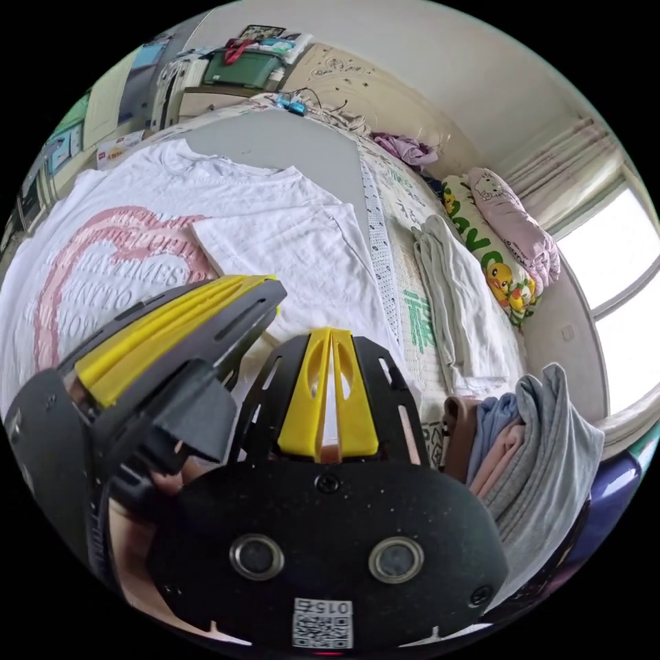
How far away from the viewer does the spot at pixel column 288, row 177 sit? Give it in inches. Just the number.
12.2
How far away from the viewer does the spot at pixel column 414, row 253 sit? Give it in inches. Just the number.
17.8
How far away from the viewer does the spot at pixel column 333, row 164 sit? Give it in inches. Just the number.
18.0
